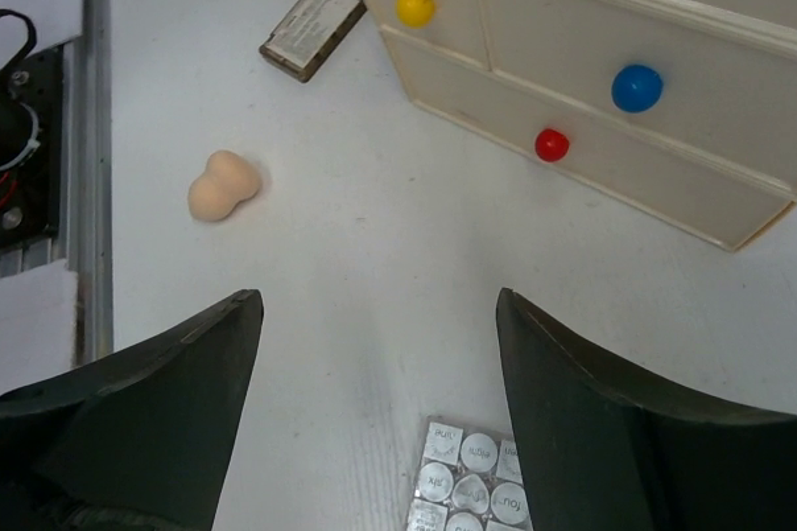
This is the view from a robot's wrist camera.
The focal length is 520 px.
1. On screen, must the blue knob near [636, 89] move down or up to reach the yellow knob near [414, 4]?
Up
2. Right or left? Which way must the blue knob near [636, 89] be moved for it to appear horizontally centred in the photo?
Left
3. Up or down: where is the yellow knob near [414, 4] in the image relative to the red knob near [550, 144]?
Up
